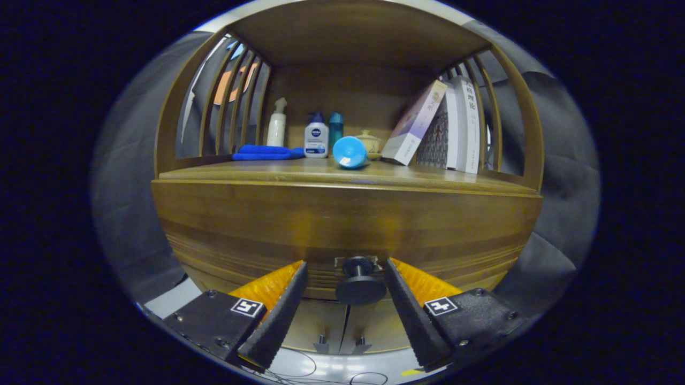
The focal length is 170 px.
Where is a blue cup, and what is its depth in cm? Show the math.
Location: (349, 152)
Endpoints: (333, 157), (366, 148)
Apparent size = sqrt((366 - 333)^2 + (157 - 148)^2) = 34 px
True size: about 3.1 cm
Distance = focal length * true size / apparent size = 170 * 3.1 / 34 = 15.5 cm
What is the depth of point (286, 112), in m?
0.422
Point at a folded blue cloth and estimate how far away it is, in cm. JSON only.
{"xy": [264, 150], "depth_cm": 31.6}
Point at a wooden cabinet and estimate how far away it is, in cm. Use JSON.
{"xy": [348, 219], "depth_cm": 12.5}
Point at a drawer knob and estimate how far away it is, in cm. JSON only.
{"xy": [360, 280], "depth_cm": 10.0}
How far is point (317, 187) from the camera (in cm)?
11.8
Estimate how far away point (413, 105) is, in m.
0.340
